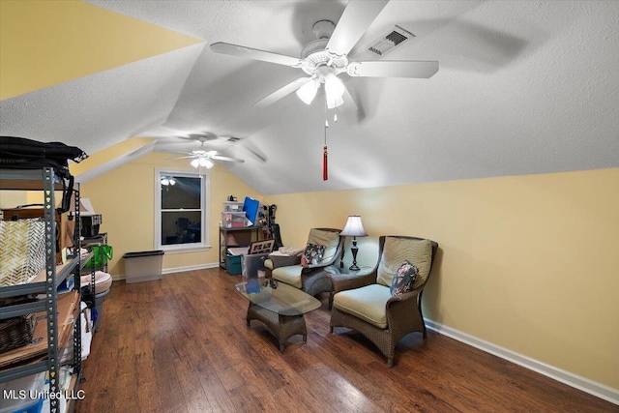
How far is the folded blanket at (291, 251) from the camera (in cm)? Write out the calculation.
Edge pixels: (278, 250), (302, 252)
Physical size ≈ 39.0 cm
Apparent size = √((302 − 278)² + (252 − 250)²) = 24 px
Focal length ≈ 260 px
Distance = focal length × physical size / apparent size = 260 × 39.0 / 24 = 422.5 cm
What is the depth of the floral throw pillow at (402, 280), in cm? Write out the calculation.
Edge pixels: (409, 262), (392, 296)
Physical size ≈ 35.3 cm
Apparent size = √((409 − 392)² + (296 − 262)²) = 38 px
Distance = focal length × physical size / apparent size = 260 × 35.3 / 38 = 241.5 cm
